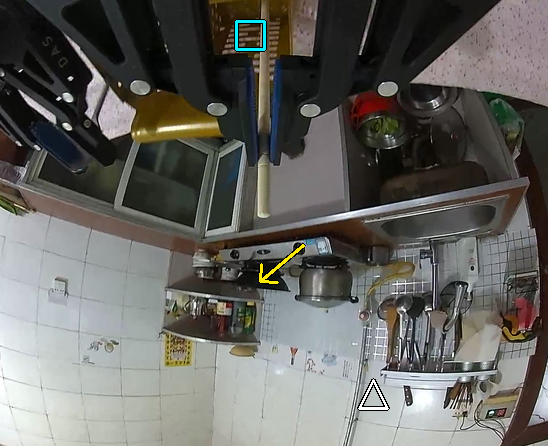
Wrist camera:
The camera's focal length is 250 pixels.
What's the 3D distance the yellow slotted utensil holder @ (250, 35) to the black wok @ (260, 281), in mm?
Looks like 1210 mm.
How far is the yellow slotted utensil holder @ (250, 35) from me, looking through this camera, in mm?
It's 187 mm away.
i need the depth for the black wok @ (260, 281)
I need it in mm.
I'd say 1294 mm.
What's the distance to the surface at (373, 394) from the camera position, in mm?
The depth is 1018 mm.
